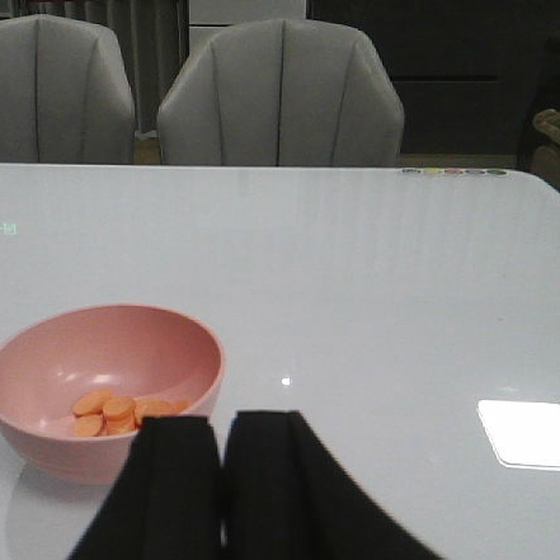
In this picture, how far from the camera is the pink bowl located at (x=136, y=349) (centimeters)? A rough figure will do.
42 cm
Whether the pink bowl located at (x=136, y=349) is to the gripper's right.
no
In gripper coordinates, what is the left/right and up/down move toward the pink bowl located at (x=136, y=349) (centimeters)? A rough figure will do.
5 cm left; 11 cm down
